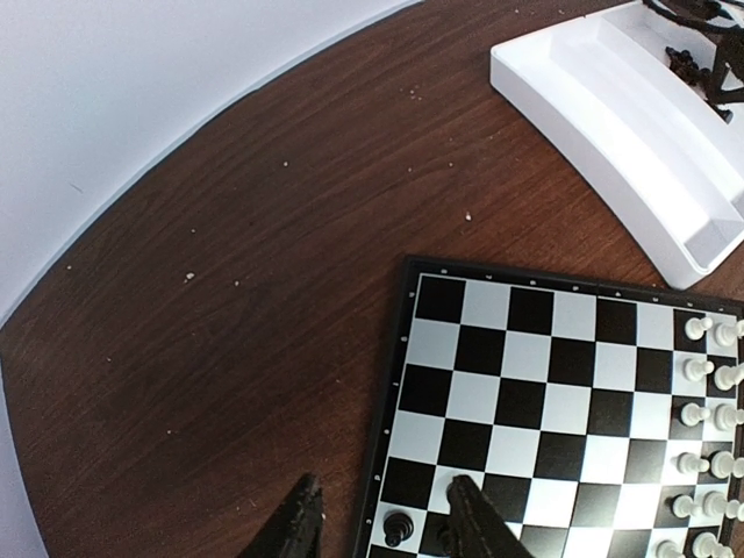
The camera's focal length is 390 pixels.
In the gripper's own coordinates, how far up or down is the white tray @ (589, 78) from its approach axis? 150 mm up
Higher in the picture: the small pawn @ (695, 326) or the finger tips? the small pawn @ (695, 326)
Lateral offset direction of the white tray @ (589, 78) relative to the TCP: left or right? right
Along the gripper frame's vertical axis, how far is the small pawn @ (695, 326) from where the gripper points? 27 mm down
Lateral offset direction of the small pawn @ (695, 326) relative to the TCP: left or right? right
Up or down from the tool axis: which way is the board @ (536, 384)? down
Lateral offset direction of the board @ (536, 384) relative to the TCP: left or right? right
